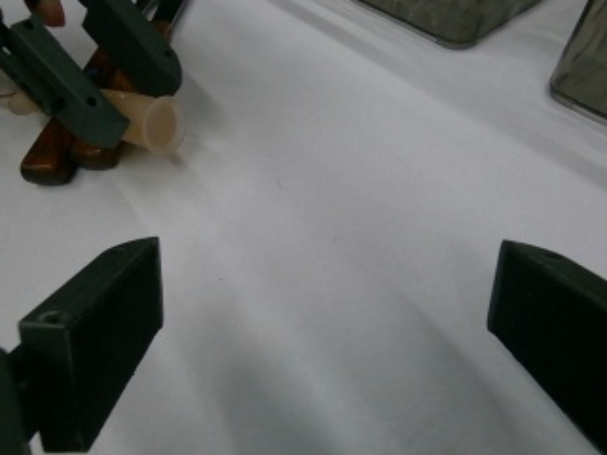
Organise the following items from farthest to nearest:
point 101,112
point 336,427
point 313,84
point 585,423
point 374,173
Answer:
point 313,84 > point 374,173 > point 101,112 > point 336,427 > point 585,423

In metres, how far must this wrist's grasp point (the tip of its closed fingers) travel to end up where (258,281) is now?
0.025

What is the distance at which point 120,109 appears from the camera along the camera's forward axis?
5.61 inches

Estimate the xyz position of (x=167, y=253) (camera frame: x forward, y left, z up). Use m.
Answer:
(0.135, 0.045, -0.009)

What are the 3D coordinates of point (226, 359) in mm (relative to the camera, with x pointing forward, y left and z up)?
(113, 21, -37)

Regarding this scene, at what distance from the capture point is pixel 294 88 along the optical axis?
0.182 meters

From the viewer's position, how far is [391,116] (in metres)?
0.168

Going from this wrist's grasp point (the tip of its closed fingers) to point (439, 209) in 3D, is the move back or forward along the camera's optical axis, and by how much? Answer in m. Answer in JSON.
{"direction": "forward", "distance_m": 0.027}

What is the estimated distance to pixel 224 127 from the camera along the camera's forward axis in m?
0.170

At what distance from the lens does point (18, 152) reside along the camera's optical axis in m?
0.169

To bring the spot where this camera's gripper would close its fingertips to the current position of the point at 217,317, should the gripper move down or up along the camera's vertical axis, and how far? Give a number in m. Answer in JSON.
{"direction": "down", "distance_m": 0.020}

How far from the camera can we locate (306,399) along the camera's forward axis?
0.348 feet

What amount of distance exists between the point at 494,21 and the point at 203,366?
0.192 metres

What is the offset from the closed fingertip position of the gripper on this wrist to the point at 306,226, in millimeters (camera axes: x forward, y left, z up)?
(25, 3, 7)

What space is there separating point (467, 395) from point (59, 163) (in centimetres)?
15.6

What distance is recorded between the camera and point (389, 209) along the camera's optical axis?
5.53 inches

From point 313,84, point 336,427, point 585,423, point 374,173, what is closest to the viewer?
point 585,423

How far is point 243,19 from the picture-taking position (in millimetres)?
220

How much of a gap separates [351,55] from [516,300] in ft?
0.484

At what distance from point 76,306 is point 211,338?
0.061 m

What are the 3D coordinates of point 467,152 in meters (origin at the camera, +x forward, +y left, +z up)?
(0.154, -0.060, 0.028)

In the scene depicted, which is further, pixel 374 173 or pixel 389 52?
pixel 389 52

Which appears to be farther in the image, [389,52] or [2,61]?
[389,52]

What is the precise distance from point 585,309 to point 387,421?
0.181ft

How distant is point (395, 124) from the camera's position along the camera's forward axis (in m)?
0.165

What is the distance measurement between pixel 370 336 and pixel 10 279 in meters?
0.118

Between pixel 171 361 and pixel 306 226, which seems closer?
pixel 171 361
